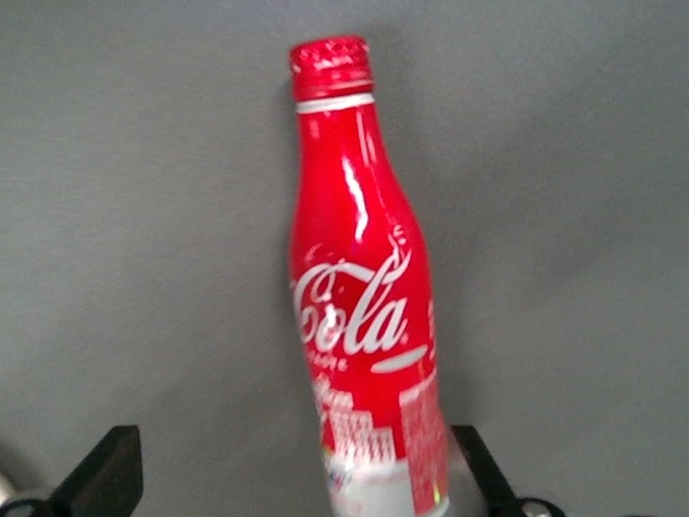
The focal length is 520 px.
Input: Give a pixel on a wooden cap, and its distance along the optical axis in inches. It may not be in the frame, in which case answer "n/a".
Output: n/a
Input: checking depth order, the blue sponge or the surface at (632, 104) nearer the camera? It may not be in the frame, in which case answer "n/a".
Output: n/a
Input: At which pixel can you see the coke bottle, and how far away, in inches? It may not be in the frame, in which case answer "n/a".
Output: (363, 295), 6.7 inches
